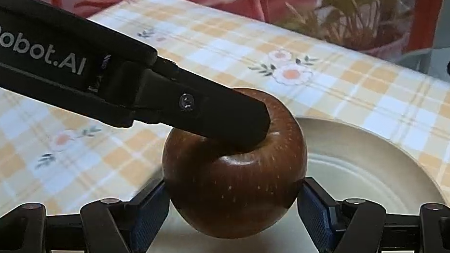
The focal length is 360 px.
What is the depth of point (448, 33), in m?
1.215
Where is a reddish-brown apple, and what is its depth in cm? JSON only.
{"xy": [226, 192], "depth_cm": 11.7}
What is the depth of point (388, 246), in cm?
8.6
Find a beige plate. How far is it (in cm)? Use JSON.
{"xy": [350, 161], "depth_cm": 23.9}
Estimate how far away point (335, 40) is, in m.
0.819
